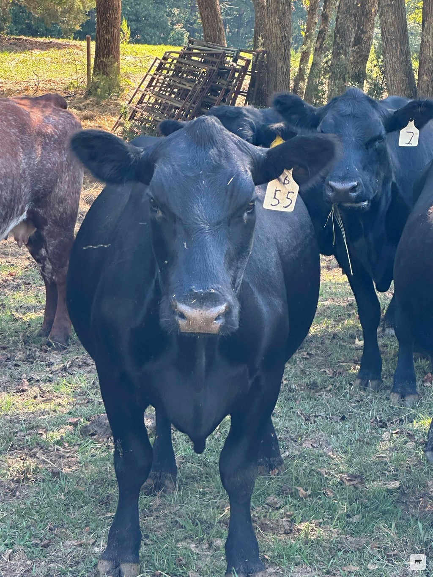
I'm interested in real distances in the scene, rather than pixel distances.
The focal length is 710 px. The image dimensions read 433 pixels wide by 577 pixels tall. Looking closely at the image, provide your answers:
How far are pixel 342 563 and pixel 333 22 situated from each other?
36.8 m

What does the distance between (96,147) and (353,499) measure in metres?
2.37

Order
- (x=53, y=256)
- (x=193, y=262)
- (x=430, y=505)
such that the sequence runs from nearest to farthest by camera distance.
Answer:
1. (x=193, y=262)
2. (x=430, y=505)
3. (x=53, y=256)

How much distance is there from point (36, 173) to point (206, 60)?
8.39 metres

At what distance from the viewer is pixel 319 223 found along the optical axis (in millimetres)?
5863

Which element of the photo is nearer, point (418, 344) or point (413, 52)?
point (418, 344)

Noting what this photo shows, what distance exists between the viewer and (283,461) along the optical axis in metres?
4.31

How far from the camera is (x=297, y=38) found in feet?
192

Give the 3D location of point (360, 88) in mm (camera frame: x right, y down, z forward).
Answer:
(2358, -3272, 11555)

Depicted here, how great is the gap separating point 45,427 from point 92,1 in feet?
86.7

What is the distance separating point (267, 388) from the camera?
3.31 meters

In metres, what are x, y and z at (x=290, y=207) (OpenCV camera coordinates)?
(0.37, -0.41, 3.55)

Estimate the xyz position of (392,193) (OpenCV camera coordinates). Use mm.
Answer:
(1436, -774, 5785)

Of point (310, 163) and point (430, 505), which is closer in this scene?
point (310, 163)

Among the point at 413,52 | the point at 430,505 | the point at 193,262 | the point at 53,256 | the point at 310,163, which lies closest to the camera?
the point at 193,262

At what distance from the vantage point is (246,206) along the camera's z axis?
9.28 ft

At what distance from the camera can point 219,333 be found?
265 cm

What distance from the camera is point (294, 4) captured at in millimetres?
59812

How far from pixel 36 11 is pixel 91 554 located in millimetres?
20048

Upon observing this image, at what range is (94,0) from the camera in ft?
92.0

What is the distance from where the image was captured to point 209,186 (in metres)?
2.76

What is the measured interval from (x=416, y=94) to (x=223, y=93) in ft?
13.0

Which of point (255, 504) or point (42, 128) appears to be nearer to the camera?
point (255, 504)
